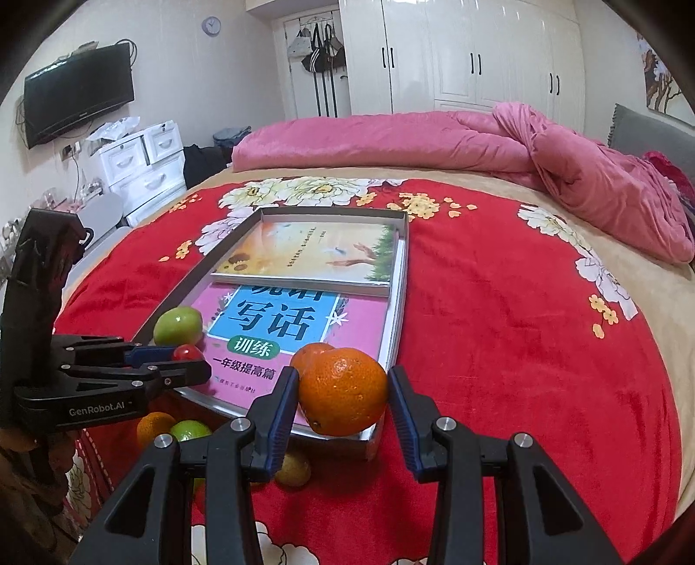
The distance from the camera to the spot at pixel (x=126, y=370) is 0.112 metres.
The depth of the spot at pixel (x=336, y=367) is 0.105 metres.
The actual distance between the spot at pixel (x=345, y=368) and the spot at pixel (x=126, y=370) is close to 0.128 metres.
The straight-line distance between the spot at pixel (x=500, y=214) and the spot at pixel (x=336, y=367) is 0.381 metres.
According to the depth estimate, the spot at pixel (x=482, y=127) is 0.747 metres from the camera.
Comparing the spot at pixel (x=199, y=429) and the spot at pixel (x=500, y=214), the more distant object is the spot at pixel (x=500, y=214).
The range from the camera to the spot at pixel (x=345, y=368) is 0.104 metres.
